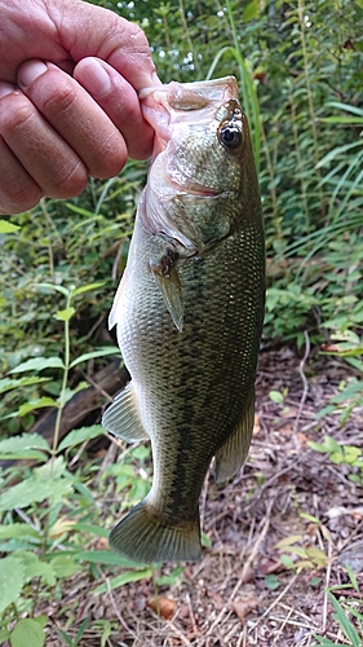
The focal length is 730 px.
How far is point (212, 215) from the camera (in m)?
0.579
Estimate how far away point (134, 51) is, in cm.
56.3
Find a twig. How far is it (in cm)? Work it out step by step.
Pixel: (243, 573)
Opposite edges: (206, 636), (271, 504)
Size in pixels = √((271 - 206)² + (636 - 504)²) = 147 px
Actual size ≈ 16.7 cm
Distance from the camera = focal length × actual size / size in pixels = 730 × 16.7 / 147 = 82.9 cm
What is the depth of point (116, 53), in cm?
55.9
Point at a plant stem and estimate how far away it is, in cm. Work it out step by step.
Pixel: (63, 382)
Opposite edges: (52, 463), (71, 290)
Size in pixels = √((71 - 52)² + (463 - 290)²) = 174 px
Actual size ≈ 18.3 cm
Distance from the camera = focal length × actual size / size in pixels = 730 × 18.3 / 174 = 76.8 cm
